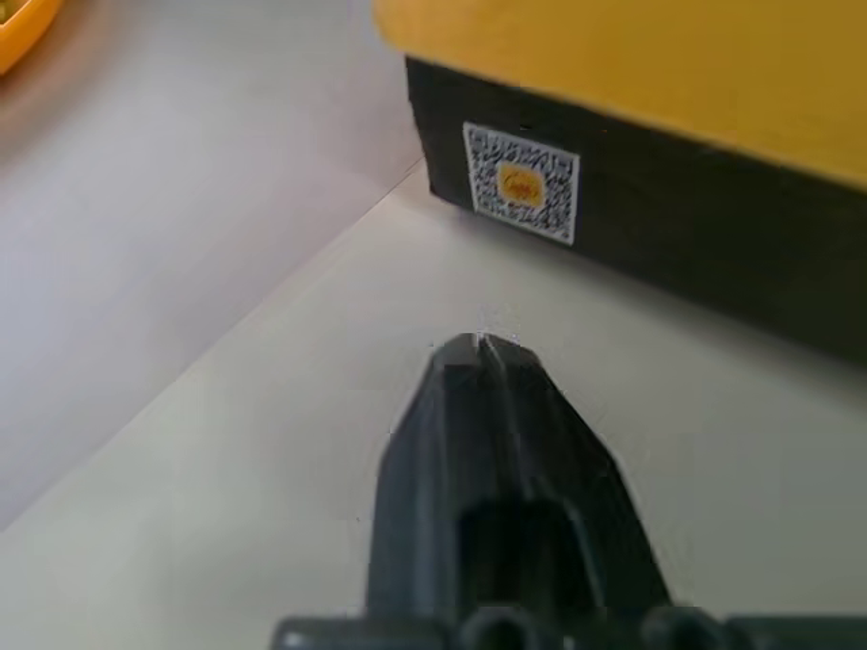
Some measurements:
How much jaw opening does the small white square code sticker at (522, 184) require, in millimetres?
25 millimetres.
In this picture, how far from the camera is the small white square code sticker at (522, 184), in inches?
4.4 inches.
